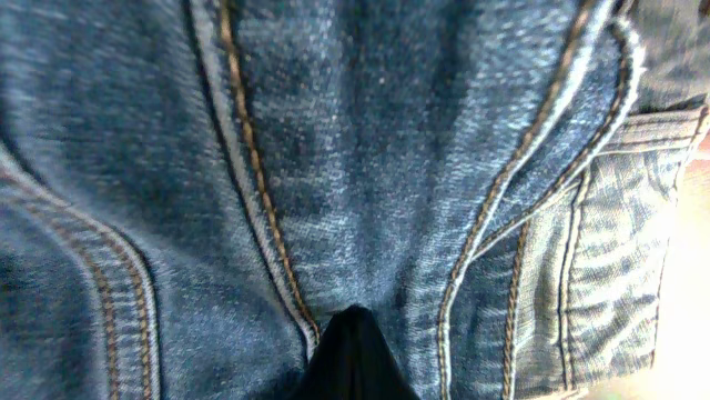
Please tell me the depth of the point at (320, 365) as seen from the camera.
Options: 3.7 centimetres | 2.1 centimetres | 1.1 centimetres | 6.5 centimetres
6.5 centimetres

